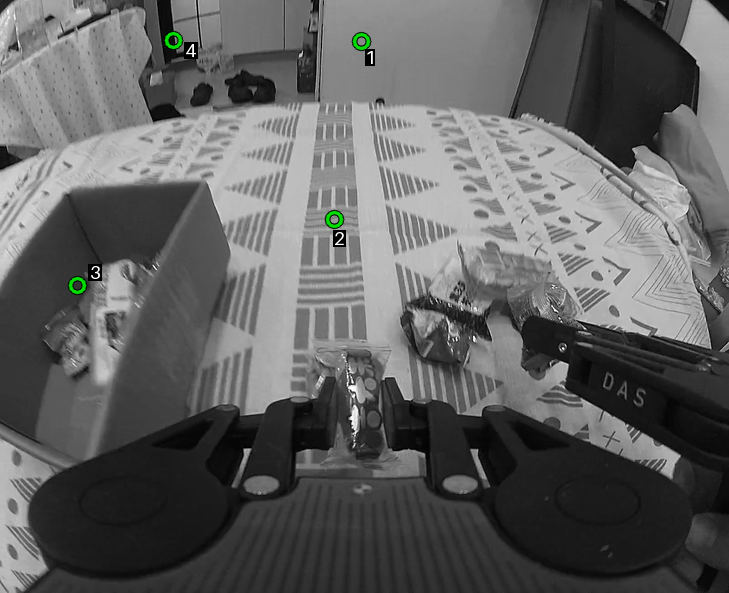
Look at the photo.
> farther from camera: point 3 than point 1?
nope
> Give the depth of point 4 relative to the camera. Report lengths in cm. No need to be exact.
205 centimetres
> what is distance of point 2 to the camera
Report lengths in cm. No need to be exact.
34 centimetres
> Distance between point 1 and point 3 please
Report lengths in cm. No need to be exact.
146 centimetres
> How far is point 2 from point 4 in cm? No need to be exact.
338 centimetres
